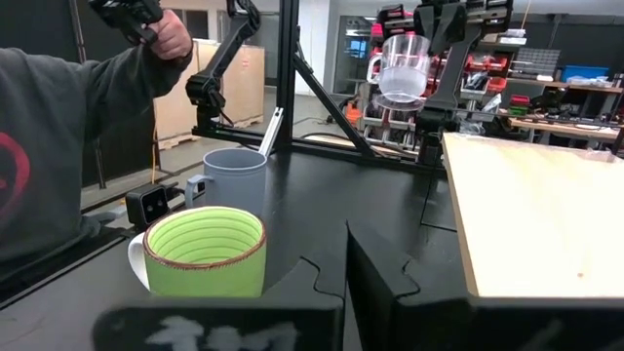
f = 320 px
Estimate the position of the white handle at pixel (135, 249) with respect to the gripper's fingertips: three numbers x, y, z in cm, camera axes x right, y down, z forward. -> -16.3, 4.4, 16.1
